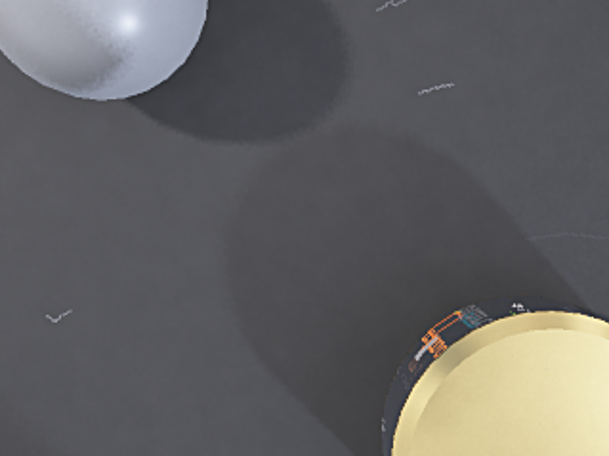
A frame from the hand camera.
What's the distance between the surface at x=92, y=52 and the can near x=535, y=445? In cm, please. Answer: 15.0cm
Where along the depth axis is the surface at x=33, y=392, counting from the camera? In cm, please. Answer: 22.1cm
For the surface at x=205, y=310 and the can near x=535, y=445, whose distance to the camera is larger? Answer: the surface at x=205, y=310
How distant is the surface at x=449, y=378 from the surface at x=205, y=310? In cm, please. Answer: 7.9cm
